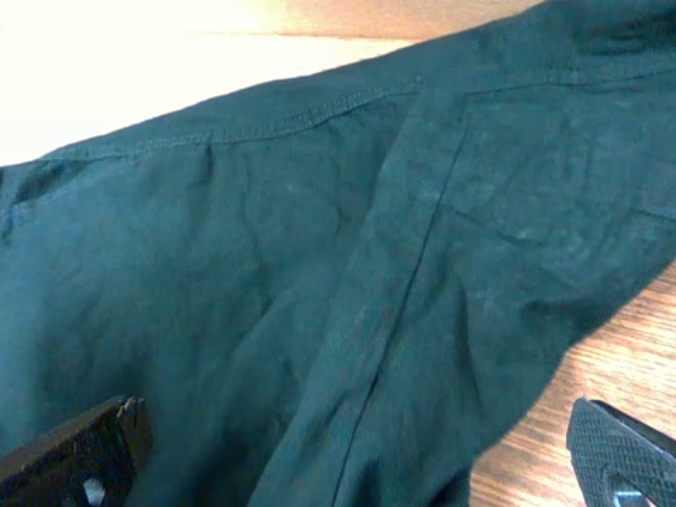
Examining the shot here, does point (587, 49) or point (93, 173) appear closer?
point (587, 49)

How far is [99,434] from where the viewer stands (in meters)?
0.080

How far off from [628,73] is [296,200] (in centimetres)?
17.7

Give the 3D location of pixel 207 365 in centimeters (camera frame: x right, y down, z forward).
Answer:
(-6.2, 5.3, 22.1)

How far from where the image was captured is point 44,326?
25.3 cm

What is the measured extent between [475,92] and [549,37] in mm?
67

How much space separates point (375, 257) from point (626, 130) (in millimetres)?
109

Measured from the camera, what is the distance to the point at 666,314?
0.180 metres

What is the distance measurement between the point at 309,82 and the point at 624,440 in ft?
0.834

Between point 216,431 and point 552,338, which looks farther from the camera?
point 216,431

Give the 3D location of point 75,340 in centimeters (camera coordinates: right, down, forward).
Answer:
(-13.7, 4.5, 24.4)

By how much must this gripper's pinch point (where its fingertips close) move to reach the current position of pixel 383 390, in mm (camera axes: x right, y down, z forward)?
(12, 15, 68)

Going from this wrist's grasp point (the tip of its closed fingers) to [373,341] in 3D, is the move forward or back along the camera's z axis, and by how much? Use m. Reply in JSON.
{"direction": "forward", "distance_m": 0.075}

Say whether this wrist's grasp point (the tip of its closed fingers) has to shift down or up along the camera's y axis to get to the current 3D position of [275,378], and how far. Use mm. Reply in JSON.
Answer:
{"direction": "down", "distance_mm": 22}

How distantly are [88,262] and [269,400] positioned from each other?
0.461 ft

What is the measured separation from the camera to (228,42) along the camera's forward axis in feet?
1.143

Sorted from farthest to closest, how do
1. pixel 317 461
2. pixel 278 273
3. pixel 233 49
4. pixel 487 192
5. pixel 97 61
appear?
pixel 97 61 → pixel 233 49 → pixel 278 273 → pixel 487 192 → pixel 317 461

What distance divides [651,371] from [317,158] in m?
0.187

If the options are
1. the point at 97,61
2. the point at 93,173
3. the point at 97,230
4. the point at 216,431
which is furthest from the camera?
the point at 97,61

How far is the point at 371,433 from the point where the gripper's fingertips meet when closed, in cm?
6.8

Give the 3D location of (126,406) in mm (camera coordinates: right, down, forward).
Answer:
(-41, 30, 90)

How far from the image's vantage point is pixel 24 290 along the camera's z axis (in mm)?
268

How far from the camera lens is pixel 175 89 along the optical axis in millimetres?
339

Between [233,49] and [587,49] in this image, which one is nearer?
[587,49]

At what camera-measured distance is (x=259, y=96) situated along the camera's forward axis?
0.287 meters

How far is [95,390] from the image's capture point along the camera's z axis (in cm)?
22.9

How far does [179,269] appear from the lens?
24.9cm
